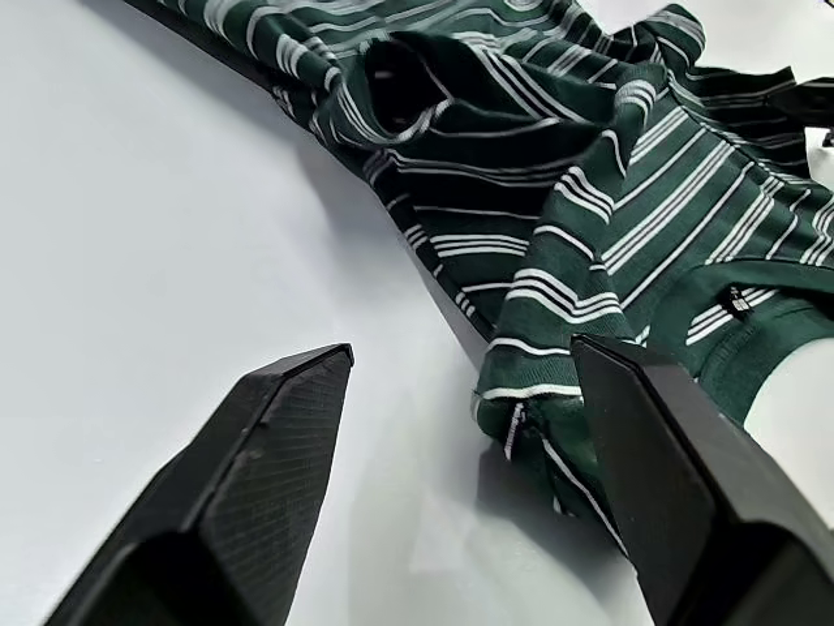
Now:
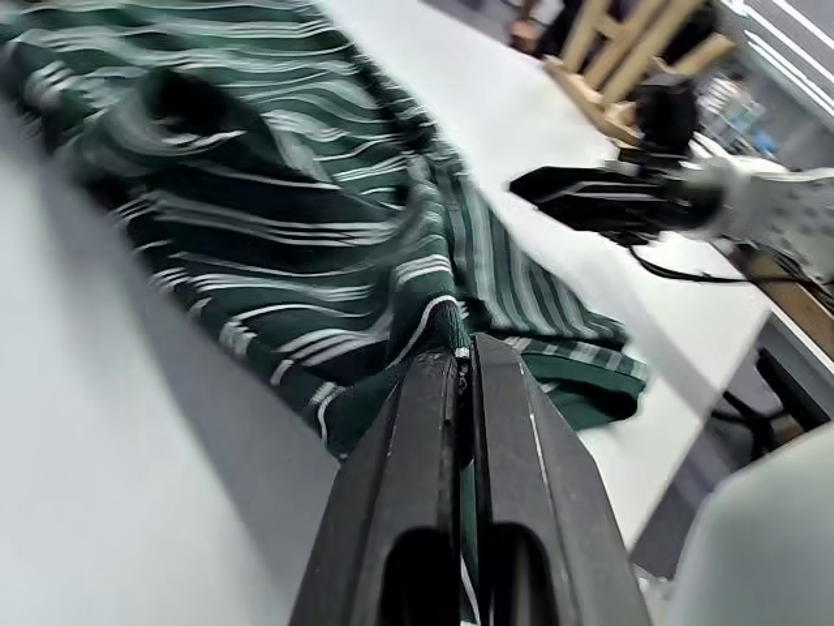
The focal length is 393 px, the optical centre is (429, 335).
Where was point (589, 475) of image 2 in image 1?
on the gripper
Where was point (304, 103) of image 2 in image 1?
[470, 12]
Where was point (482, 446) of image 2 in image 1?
on the gripper
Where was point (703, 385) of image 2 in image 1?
out of view
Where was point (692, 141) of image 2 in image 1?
out of view
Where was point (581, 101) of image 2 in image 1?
out of view
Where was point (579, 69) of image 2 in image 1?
out of view
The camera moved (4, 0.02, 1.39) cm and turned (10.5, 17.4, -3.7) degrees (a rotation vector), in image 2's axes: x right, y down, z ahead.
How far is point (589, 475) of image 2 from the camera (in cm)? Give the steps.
Same point in image 1: it moves with the camera, so can't triangulate
Estimated depth: about 5.9 cm
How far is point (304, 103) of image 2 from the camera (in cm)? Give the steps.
Same point in image 1: (470, 12)
Lens distortion: small
Without the rotation = (470, 12) rotated by (-10.5, -17.4, 3.7) degrees = (368, 116)
Disparity in x = 368 - 304 = 64 px
Pixels from centre = 368 - 429 = -61 px
Depth = (focal length * move right - pixels from centre * move ahead) / disparity = (393 * 4 - (-61) * 1.39) / 64 = (1572 - (-84.79)) / 64 = 1656.79 / 64 = 25.9 cm
